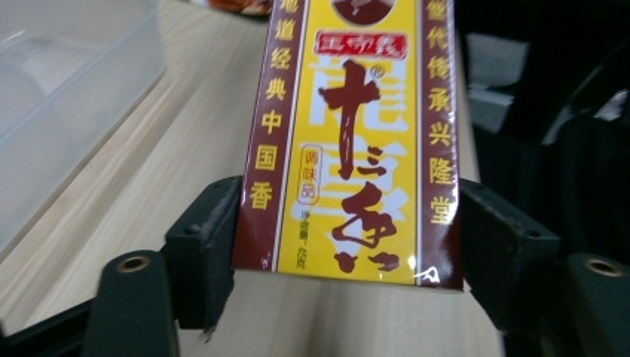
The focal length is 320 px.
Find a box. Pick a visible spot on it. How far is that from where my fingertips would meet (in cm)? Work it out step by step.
Where the fingertips would meet: pixel (344, 197), depth ≈ 11.2 cm
Box: pixel (351, 198), depth ≈ 7.4 cm
Forward = object depth - fingertip depth = 7.4 - 11.2 = -3.8 cm
Right of the fingertips ≈ -0.2 cm
Down from the fingertips ≈ -0.2 cm
Total distance = √(forward² + right² + down²) = √((-3.8)² + (-0.2)² + (-0.2)²) = 3.8 cm
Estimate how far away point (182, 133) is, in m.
0.21
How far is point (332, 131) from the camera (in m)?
0.08
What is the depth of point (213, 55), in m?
0.27
